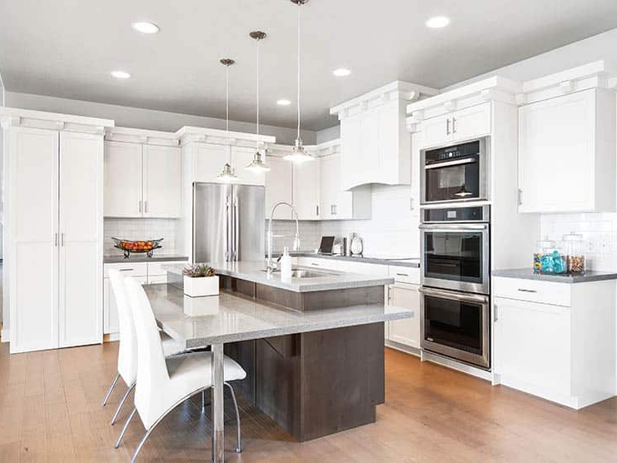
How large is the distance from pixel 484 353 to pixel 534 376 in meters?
0.43

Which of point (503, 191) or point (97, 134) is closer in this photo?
point (503, 191)

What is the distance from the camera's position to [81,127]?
510 cm

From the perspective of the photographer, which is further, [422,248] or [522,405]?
[422,248]

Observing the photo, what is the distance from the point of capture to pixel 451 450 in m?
2.67

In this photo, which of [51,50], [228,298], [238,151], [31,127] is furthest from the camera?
[238,151]

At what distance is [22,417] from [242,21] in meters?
3.15

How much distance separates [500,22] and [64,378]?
177 inches

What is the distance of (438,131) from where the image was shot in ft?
14.1

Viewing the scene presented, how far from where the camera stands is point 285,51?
409 centimetres

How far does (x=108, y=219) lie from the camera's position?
19.1 feet

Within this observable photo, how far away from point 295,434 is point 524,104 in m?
3.13

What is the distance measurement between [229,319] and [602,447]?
7.45 feet

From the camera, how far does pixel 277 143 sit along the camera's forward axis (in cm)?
702

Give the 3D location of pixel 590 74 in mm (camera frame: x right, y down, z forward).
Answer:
(2016, -1121, 3332)

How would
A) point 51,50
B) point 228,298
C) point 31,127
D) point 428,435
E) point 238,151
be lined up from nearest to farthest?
point 428,435 → point 228,298 → point 51,50 → point 31,127 → point 238,151

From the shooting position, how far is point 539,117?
12.4ft

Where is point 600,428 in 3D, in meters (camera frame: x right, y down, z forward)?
(1.85, 1.25, 2.95)

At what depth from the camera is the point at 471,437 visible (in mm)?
2840

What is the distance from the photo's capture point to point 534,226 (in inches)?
160

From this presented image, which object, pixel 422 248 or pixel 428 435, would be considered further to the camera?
pixel 422 248

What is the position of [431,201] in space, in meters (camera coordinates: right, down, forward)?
(1.14, -0.28, 4.33)

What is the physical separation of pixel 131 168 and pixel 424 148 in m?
3.44
